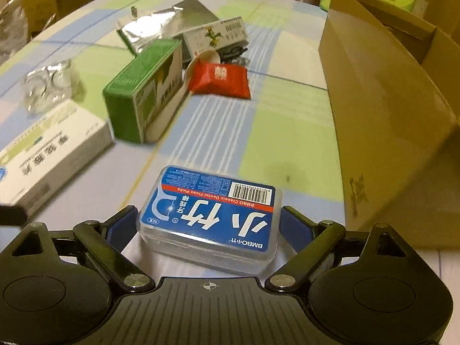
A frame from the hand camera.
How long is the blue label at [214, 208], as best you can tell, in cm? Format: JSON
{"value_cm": 6.5}
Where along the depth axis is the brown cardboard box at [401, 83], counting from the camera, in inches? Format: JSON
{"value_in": 4.7}
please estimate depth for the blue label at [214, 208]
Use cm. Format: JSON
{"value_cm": 12.8}
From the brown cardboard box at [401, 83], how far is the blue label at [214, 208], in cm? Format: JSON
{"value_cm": 14.0}
